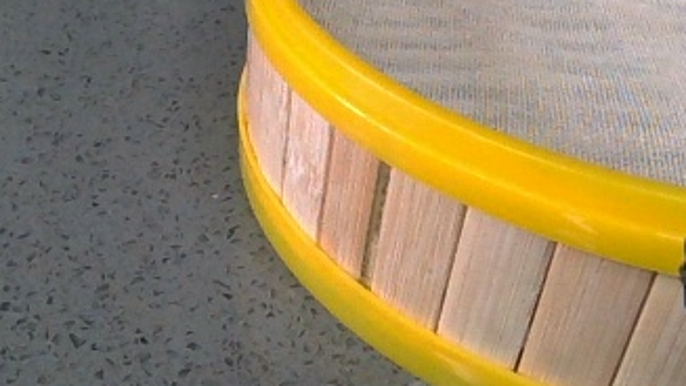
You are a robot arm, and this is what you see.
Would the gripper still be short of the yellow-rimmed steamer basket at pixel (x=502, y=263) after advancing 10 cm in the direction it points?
no
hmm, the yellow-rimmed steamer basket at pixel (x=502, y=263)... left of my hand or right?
It's right for the yellow-rimmed steamer basket at pixel (x=502, y=263).
